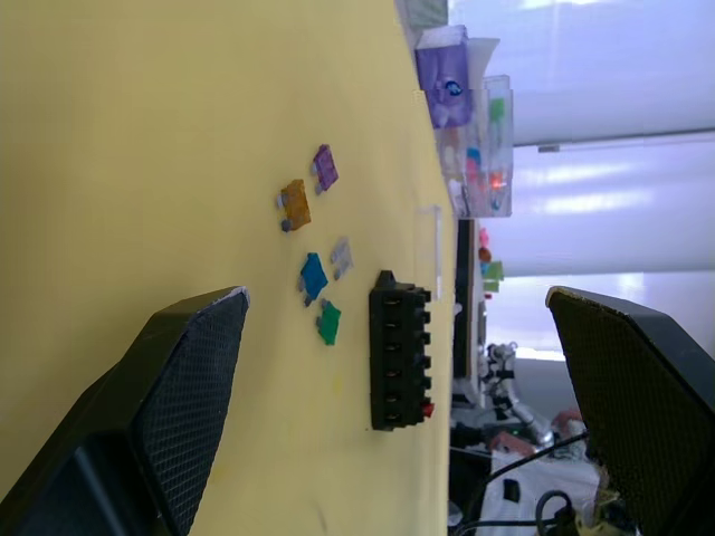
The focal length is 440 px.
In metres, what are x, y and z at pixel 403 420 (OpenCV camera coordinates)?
(0.033, 0.104, 0.288)

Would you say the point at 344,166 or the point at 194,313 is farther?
the point at 344,166

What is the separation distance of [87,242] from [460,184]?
2.444ft

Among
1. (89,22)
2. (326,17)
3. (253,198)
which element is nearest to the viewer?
(89,22)

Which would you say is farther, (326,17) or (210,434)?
(326,17)

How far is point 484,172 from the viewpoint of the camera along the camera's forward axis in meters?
0.726

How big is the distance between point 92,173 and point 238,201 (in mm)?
51

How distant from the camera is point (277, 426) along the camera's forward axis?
0.153m

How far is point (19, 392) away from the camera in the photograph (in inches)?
2.76

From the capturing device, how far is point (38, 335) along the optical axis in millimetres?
73

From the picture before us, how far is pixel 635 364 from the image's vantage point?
69mm

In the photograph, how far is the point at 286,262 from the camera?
163 millimetres

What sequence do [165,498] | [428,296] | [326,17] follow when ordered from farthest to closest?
[428,296], [326,17], [165,498]

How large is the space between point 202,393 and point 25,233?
3.9 centimetres

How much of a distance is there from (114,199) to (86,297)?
21mm

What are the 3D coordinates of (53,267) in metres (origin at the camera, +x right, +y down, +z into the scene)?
(-0.052, 0.001, 0.076)

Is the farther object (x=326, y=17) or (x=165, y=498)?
(x=326, y=17)

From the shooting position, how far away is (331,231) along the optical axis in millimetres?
207

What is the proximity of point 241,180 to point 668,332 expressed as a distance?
0.113m

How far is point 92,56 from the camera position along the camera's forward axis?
8.5 centimetres

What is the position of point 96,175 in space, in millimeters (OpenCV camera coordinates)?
(-50, -17, 85)

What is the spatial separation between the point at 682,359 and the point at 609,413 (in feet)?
0.057

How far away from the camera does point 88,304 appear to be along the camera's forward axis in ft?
0.270
